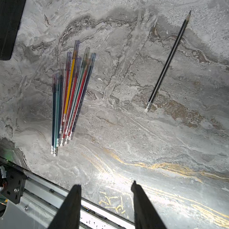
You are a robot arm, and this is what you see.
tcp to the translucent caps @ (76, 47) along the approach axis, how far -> approximately 34.4 centimetres
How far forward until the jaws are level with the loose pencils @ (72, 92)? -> approximately 27.9 centimetres
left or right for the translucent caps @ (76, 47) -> left
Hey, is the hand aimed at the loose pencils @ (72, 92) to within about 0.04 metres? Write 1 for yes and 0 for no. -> 0
